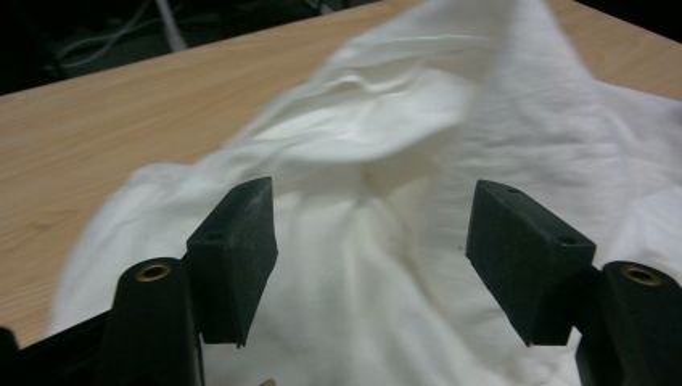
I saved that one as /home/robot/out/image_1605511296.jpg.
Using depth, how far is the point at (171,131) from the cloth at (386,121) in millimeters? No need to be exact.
The point at (171,131) and the cloth at (386,121) sit about 192 mm from each other.
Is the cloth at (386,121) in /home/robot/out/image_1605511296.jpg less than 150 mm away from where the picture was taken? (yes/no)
no
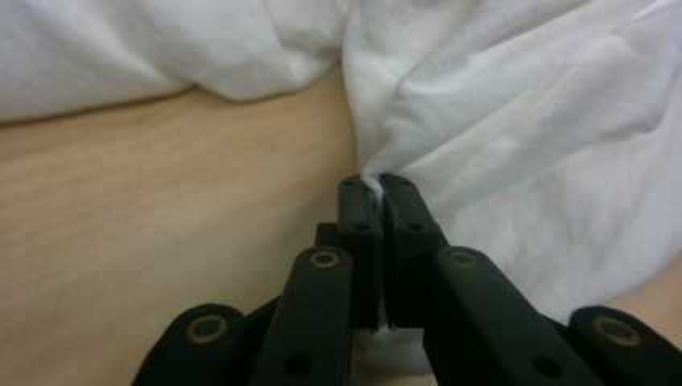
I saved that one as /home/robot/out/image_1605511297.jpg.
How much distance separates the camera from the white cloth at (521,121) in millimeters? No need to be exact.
The z-distance from the camera to the white cloth at (521,121) is 134 mm.
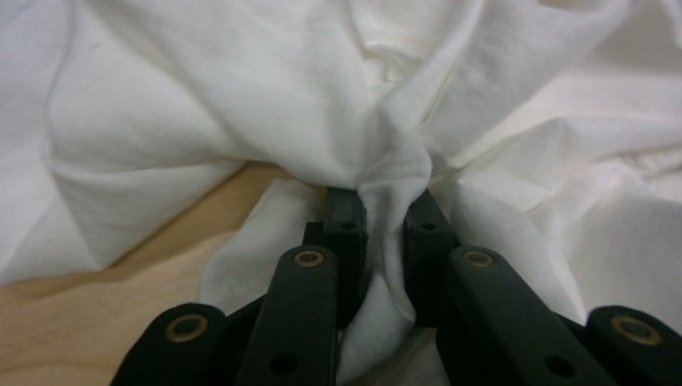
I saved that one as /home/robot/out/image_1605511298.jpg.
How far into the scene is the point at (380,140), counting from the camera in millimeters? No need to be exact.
Measured from the camera, the point at (380,140) is 99 mm away.
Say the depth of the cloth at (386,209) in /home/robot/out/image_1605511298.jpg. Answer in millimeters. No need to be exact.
The depth of the cloth at (386,209) in /home/robot/out/image_1605511298.jpg is 91 mm.
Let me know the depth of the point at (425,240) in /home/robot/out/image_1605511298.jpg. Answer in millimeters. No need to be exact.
From the look of it, the point at (425,240) in /home/robot/out/image_1605511298.jpg is 76 mm from the camera.
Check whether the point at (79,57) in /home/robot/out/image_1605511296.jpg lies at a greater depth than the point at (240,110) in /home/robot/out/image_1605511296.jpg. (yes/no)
yes
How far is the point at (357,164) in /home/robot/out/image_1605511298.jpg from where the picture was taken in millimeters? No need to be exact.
The distance from the camera to the point at (357,164) in /home/robot/out/image_1605511298.jpg is 99 mm.
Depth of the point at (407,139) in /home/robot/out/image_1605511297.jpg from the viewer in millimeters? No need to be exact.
The estimated depth of the point at (407,139) in /home/robot/out/image_1605511297.jpg from the camera is 121 mm.
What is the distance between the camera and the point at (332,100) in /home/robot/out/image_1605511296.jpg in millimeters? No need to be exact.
The camera depth at the point at (332,100) in /home/robot/out/image_1605511296.jpg is 335 mm.
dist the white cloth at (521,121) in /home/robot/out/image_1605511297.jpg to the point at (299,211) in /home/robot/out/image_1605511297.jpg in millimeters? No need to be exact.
The segment joining the white cloth at (521,121) in /home/robot/out/image_1605511297.jpg and the point at (299,211) in /home/robot/out/image_1605511297.jpg has a length of 92 mm.
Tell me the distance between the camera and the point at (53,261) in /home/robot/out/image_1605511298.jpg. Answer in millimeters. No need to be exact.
The distance between the lens and the point at (53,261) in /home/robot/out/image_1605511298.jpg is 94 mm.
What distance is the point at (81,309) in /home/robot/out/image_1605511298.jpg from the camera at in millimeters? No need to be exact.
In camera coordinates, the point at (81,309) in /home/robot/out/image_1605511298.jpg has a depth of 90 mm.
